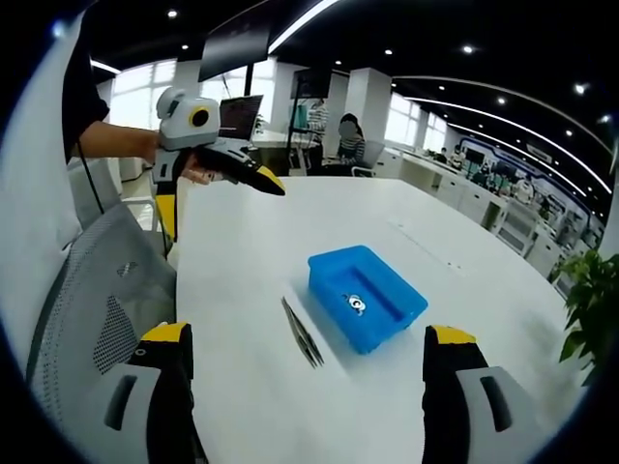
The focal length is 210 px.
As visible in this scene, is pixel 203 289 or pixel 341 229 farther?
pixel 341 229

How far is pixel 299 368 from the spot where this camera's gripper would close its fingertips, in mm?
130

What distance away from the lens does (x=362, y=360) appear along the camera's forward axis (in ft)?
0.741

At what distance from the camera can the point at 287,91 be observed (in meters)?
3.635

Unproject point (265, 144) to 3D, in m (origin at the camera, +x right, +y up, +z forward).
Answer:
(-0.497, 1.012, 2.057)

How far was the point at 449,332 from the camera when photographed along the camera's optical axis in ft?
0.267

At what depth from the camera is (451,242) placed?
55.4cm

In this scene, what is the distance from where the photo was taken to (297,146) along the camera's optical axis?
2249 mm

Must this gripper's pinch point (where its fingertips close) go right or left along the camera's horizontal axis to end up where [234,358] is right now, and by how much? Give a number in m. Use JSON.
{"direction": "left", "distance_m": 0.097}

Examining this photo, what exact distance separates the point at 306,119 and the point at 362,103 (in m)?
2.711

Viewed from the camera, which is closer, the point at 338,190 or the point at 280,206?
the point at 280,206

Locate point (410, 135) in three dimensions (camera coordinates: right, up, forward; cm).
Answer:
(294.8, 296.4, 498.3)

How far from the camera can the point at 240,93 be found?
3272 mm

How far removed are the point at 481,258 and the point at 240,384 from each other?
2.363 ft

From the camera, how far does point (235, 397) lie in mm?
161

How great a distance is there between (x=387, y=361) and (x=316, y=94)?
2052mm

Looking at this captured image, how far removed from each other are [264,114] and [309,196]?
4049mm

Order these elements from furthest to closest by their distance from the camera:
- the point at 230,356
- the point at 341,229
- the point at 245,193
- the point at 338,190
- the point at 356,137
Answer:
the point at 356,137 → the point at 338,190 → the point at 245,193 → the point at 341,229 → the point at 230,356

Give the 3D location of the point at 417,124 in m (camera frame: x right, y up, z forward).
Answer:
(3.233, 3.396, 4.896)

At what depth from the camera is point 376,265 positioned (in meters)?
0.342

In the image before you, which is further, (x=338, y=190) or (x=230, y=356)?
(x=338, y=190)

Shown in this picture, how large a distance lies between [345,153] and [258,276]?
86.56 inches

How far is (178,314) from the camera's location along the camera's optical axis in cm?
23.6

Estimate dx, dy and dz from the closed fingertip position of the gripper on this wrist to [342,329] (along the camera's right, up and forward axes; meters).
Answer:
(0.041, -0.068, 0.137)

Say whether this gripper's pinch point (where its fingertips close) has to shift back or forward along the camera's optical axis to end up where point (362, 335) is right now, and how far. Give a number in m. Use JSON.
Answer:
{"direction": "forward", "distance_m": 0.098}

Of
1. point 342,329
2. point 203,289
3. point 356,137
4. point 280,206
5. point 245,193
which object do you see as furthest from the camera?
point 356,137

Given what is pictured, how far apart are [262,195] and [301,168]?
1.976m
